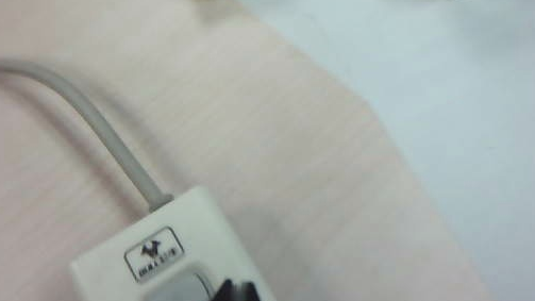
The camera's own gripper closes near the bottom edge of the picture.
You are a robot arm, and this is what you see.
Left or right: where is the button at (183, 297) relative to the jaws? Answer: left
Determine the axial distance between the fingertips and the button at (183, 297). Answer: 4.2 cm
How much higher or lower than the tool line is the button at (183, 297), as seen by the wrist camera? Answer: down 5.5 cm
